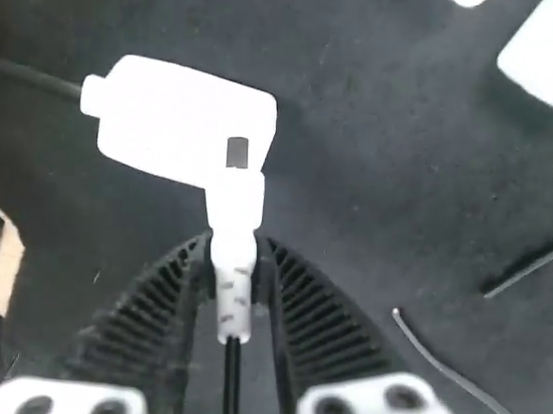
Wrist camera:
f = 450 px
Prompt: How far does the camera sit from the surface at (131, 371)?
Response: It's 82mm away.

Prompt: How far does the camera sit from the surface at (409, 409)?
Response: It's 77mm away.

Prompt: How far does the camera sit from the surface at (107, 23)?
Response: It's 129mm away.

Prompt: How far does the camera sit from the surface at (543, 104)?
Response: It's 139mm away.

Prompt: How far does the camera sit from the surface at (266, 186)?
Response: It's 163mm away.

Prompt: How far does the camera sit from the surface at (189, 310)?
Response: It's 103mm away.

